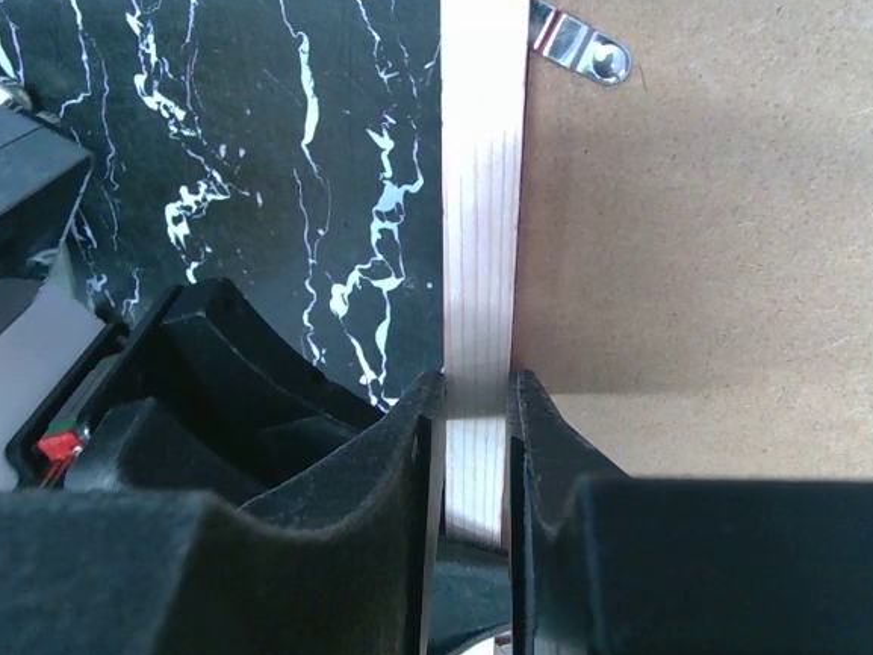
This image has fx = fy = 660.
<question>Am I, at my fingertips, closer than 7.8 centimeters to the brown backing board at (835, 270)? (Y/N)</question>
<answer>N</answer>
